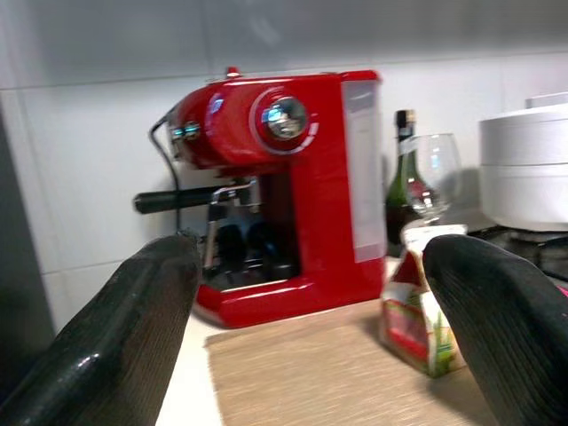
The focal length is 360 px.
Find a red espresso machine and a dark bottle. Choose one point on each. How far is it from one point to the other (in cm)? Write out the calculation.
Red espresso machine: at (293, 141), depth ~ 39.7 cm
Dark bottle: at (401, 213), depth ~ 56.9 cm
Difference across the image ~ 19.0 cm
Depth difference = 56.9 - 39.7 = 17.2 cm
Distance = sqrt(difference across the image**2 + depth difference**2) = sqrt(19.0**2 + 17.2**2) = 25.6 cm
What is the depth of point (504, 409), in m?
0.069
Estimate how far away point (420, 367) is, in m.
0.293
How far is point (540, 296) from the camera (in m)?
0.062
